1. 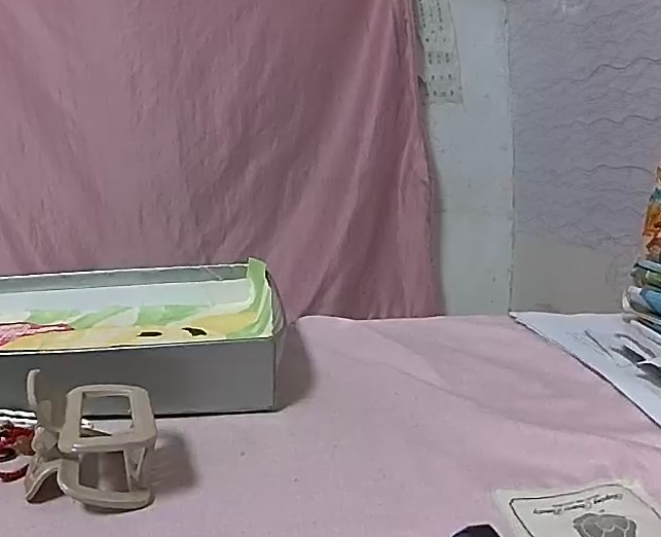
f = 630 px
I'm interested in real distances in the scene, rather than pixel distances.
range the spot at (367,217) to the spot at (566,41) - 0.58 m
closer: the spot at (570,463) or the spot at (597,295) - the spot at (570,463)
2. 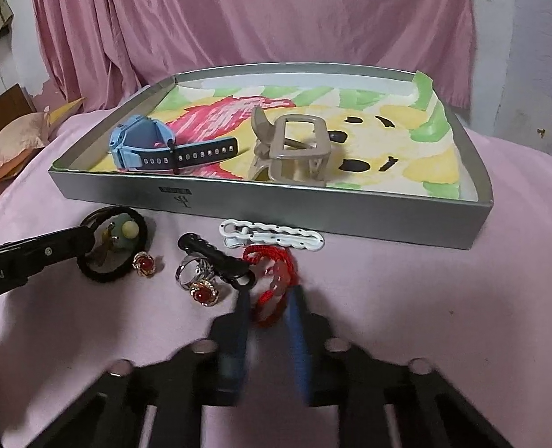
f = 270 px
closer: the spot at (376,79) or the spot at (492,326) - the spot at (492,326)
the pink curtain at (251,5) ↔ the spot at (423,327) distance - 1.23 m
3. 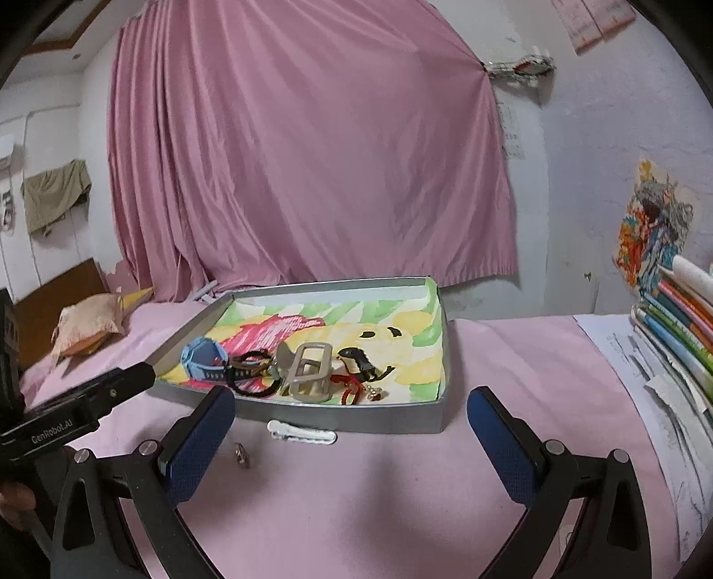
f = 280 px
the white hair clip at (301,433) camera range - 0.20 m
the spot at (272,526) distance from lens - 0.12 m
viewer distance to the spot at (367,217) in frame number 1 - 1.40 m
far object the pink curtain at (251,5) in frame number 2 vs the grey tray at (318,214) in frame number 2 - the pink curtain
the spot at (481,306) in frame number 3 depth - 1.30 m
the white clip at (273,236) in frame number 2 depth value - 0.15 m
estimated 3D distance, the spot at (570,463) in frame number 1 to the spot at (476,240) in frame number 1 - 1.26 m
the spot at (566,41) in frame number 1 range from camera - 1.15 m
